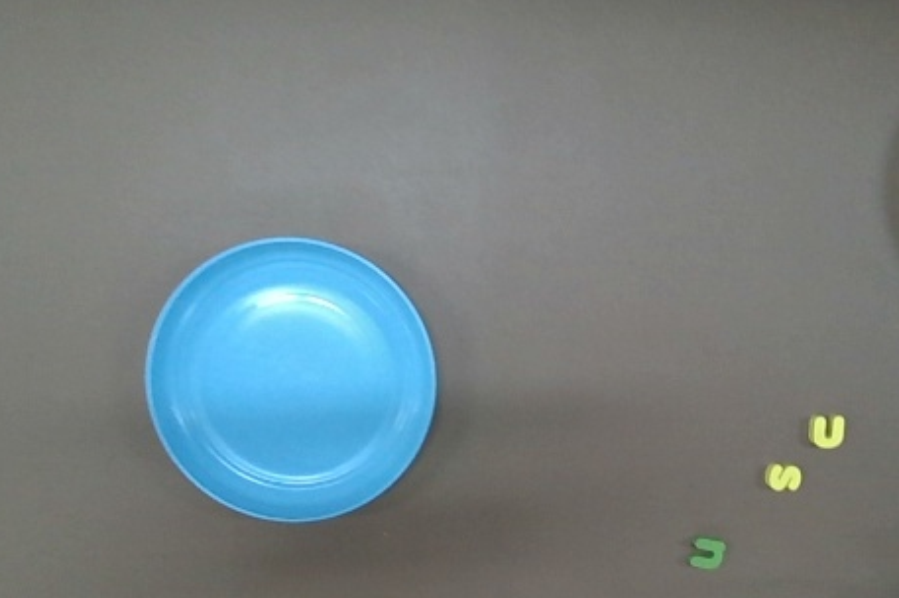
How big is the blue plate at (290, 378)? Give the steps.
True span: about 20.0 cm
Edges: (146, 379), (435, 379)
Span in pixels = 435 - 146 = 289 px
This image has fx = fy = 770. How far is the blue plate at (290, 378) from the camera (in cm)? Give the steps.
Distance = focal length * true span / span in pixels = 770 * 20.0 / 289 = 53.3 cm
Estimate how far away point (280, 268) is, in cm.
52.5
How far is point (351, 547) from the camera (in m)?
0.571
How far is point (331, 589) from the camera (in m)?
0.576
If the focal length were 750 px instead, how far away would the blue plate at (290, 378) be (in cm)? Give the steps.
Distance = focal length * true span / span in pixels = 750 * 20.0 / 289 = 51.9 cm
